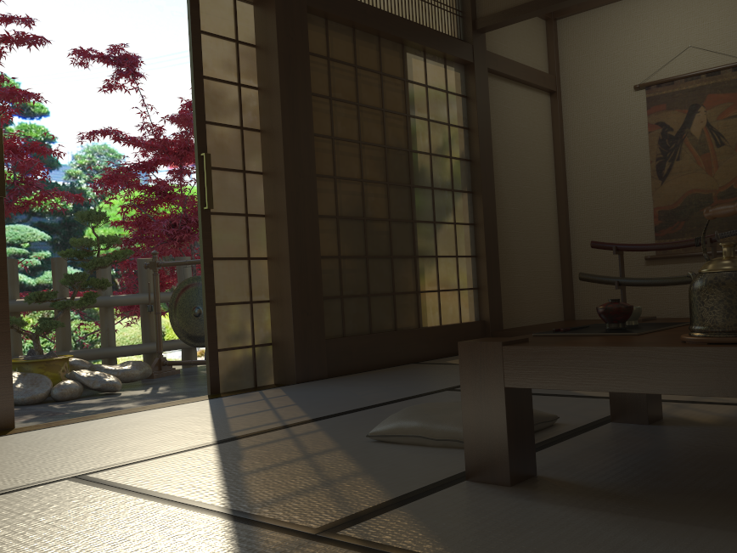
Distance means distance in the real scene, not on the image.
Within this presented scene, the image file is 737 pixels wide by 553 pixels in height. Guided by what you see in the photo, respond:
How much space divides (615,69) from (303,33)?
3.32 m

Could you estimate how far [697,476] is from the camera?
5.92 ft

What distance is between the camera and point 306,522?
162cm

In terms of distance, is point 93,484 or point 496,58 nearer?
point 93,484

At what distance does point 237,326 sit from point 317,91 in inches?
60.9

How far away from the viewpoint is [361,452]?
231cm

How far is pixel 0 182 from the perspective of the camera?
325 centimetres

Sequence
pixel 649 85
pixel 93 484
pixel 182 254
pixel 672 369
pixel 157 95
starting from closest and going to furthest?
1. pixel 672 369
2. pixel 93 484
3. pixel 649 85
4. pixel 182 254
5. pixel 157 95

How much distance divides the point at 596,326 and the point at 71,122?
9.18 m

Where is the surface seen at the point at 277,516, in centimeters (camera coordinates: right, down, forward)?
(-20, 54, 169)

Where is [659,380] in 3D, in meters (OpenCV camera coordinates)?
(0.61, 0.22, 1.56)

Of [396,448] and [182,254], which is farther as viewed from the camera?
[182,254]

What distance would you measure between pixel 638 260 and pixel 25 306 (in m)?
5.02

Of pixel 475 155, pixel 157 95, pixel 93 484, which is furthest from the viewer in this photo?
pixel 157 95

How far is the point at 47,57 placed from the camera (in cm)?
977

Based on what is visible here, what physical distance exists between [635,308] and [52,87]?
369 inches

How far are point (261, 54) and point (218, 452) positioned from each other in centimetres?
269

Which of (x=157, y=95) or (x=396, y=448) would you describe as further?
(x=157, y=95)

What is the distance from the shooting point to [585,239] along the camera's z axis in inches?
267

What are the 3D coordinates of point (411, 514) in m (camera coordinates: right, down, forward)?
(0.09, 0.52, 1.64)

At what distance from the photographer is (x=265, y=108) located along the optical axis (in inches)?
172

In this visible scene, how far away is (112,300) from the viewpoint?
6366 mm

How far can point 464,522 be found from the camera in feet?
5.10
